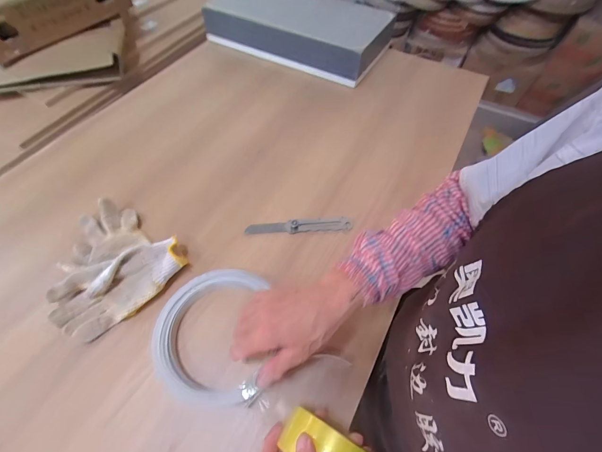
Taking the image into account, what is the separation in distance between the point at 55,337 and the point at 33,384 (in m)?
0.060

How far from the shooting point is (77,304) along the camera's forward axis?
0.435 metres

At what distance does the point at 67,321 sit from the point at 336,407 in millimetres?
407

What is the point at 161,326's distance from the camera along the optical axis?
405 millimetres

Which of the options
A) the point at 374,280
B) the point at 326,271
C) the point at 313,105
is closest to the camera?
the point at 374,280

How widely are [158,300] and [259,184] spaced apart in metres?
0.275

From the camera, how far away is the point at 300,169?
0.614 metres

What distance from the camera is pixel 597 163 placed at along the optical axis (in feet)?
0.643

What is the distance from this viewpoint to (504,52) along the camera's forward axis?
4.739 feet

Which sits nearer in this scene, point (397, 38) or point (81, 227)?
point (81, 227)

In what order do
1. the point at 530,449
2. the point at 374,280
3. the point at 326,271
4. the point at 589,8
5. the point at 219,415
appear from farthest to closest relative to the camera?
the point at 589,8
the point at 326,271
the point at 219,415
the point at 374,280
the point at 530,449

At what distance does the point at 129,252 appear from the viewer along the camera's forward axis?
17.77 inches

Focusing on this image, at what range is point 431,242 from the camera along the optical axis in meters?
0.351

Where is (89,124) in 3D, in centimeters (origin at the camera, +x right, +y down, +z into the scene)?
(-45.9, -22.0, 62.2)

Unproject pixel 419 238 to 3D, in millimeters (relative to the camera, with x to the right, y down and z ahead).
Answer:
(143, 15, 352)

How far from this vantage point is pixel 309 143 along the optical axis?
66.3 cm

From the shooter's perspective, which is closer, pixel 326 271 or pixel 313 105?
pixel 326 271

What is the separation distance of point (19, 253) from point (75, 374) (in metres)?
0.265

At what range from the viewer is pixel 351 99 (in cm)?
75.5

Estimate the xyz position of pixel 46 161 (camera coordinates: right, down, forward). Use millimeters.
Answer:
(-530, -134, 596)

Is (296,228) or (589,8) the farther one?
(589,8)

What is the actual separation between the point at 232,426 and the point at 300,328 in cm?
17.3

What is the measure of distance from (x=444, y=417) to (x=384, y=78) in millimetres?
757
